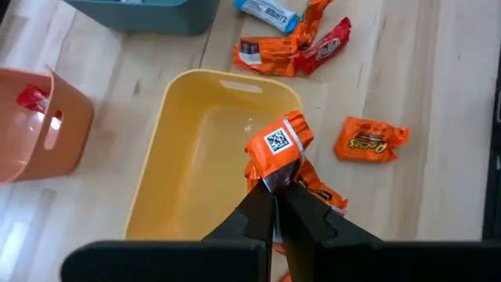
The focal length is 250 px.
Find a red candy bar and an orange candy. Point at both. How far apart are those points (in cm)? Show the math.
Red candy bar: at (310, 59), depth ≈ 30.9 cm
Orange candy: at (369, 138), depth ≈ 28.6 cm
Offset in the image plane ≈ 11.5 cm
Depth offset = 30.9 - 28.6 = 2.3 cm
Straight-line distance = √(offset in the image plane² + depth offset²) = √(11.5² + 2.3²) = 11.7 cm
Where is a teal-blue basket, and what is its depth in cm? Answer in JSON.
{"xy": [182, 16], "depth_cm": 30.4}
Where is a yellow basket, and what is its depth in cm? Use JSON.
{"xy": [220, 105], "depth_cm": 32.2}
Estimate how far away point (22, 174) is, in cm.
27.1
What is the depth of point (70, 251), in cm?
32.6
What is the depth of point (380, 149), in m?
0.284
